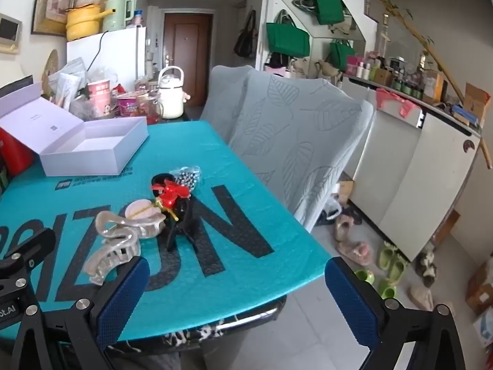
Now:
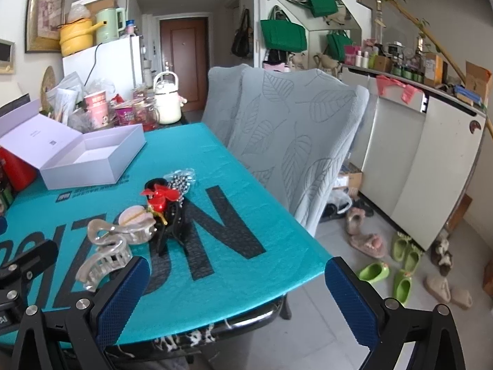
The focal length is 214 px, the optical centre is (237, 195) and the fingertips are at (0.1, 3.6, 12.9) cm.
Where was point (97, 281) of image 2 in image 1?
[104, 275]
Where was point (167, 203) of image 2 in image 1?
[177, 199]
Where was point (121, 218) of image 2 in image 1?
[128, 211]
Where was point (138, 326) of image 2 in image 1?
[147, 322]
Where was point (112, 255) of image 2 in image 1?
[122, 248]
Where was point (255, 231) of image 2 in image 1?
[262, 231]
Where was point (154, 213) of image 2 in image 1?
[162, 209]
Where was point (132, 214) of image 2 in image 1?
[139, 208]
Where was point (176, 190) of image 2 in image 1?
[185, 187]
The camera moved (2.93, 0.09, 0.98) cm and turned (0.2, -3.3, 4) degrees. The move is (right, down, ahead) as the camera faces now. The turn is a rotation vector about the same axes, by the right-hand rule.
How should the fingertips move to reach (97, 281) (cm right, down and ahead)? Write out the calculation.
Same point in image 1: (104, 275)
Lens distortion: too large to triangulate
Depth by eye ≈ 18.9 cm
Right of the camera ≈ -15.8 cm
Down from the camera ≈ 9.8 cm
Offset = (right, down, depth) - fingertips = (-15.8, 9.8, 18.9) - (0.1, 3.6, 12.9) = (-15.9, 6.2, 6.0) cm
Between the fingers? no
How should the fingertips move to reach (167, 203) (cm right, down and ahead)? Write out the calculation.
Same point in image 1: (177, 199)
Lens distortion: small
With the camera's turn undone = (177, 199) rotated by (-0.2, 3.3, -4) degrees = (191, 203)
Disparity in x = 191 - 167 = 24 px
Pixels from centre = 191 - 237 = -46 px
Depth = (focal length * move right - pixels from centre * move ahead) / disparity = (214 * 2.93 - (-46) * 0.98) / 24 = (627.02 - (-45.08)) / 24 = 672.1 / 24 = 28.0 cm
Right of the camera ≈ -9.6 cm
Down from the camera ≈ 1.1 cm
Offset = (right, down, depth) - fingertips = (-9.6, 1.1, 28.0) - (0.1, 3.6, 12.9) = (-9.7, -2.5, 15.1) cm
Between the fingers? no
